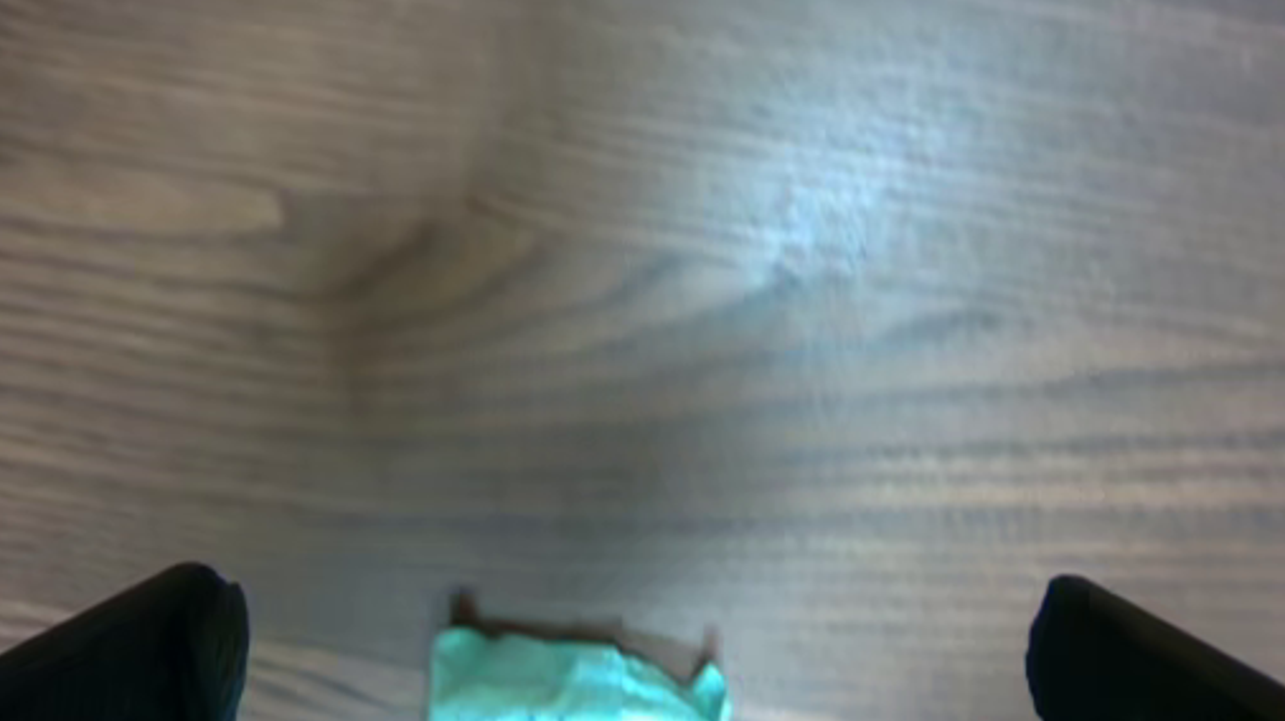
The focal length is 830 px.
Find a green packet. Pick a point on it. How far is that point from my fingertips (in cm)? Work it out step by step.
Where the fingertips would meet: at (616, 613), depth ≈ 9.5 cm
Green packet: at (552, 709), depth ≈ 20.8 cm
Ahead = object depth - fingertip depth = 20.8 - 9.5 = 11.3 cm
Right of the fingertips ≈ -1.7 cm
Down from the fingertips ≈ 6.5 cm
Total distance = √(ahead² + right² + down²) = √(11.3² + (-1.7)² + 6.5²) = 13.1 cm
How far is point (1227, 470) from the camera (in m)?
0.217
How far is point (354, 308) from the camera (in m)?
0.215
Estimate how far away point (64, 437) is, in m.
0.221
